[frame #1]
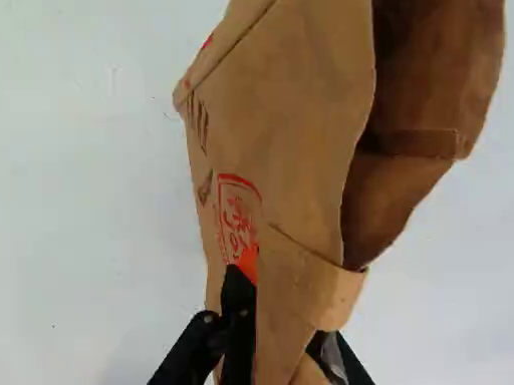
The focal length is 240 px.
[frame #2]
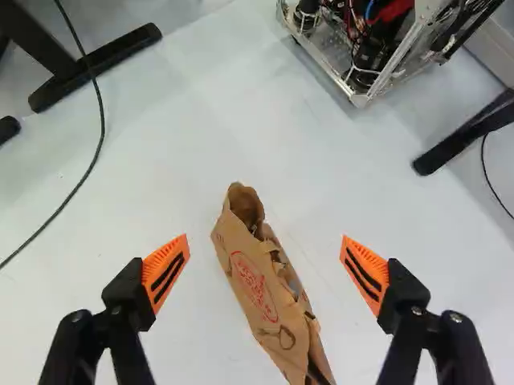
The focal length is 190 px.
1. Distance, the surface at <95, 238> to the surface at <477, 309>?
128.0cm
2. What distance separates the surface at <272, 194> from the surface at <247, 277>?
Looks like 29.6cm.
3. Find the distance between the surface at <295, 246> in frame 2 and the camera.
Depth: 63.3cm.
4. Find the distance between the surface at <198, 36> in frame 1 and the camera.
Roughly 42.6cm.
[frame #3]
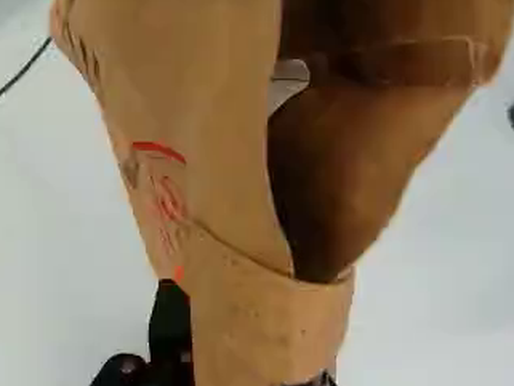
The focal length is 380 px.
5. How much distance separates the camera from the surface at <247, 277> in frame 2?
Estimated at 47.7cm.
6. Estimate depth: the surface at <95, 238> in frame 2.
Looks like 63.9cm.
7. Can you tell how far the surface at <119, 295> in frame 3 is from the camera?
Around 107.1cm.
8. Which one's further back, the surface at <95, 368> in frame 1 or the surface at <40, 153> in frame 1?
The surface at <95, 368> in frame 1.
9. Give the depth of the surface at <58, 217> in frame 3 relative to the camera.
104.7cm, roughly.
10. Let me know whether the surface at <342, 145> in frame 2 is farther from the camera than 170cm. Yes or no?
No.
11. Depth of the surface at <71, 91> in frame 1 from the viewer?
Estimated at 43.9cm.
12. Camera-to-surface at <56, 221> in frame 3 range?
It's roughly 104.8cm from the lens.
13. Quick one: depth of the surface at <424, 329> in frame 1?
I'd estimate 51.0cm.
